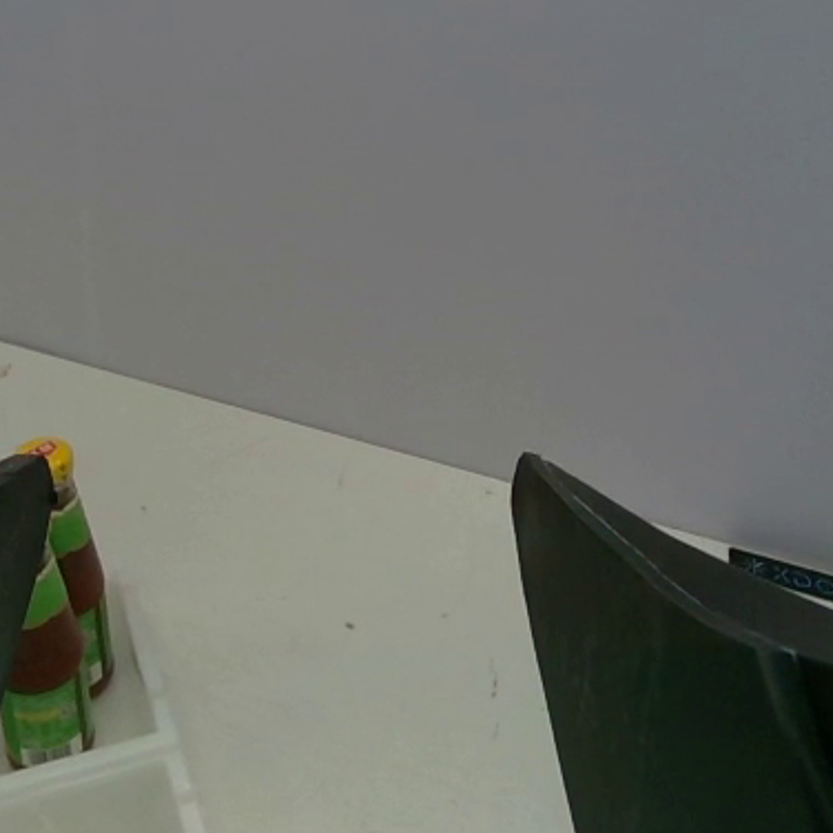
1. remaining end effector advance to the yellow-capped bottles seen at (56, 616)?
117 mm
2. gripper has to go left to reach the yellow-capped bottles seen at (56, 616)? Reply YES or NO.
YES
